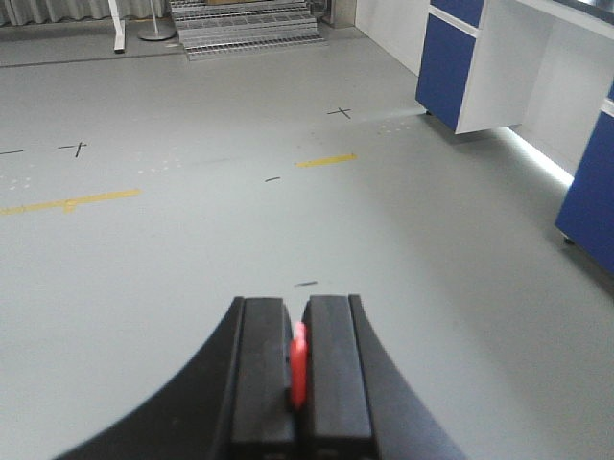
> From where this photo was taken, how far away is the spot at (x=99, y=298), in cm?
144.7
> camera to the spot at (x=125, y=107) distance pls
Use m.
2.498
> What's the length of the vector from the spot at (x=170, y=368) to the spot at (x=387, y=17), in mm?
2691
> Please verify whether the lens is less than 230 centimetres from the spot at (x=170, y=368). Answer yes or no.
Yes
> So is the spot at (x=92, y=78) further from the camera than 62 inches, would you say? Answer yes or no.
Yes
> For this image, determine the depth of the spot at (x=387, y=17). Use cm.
313.3
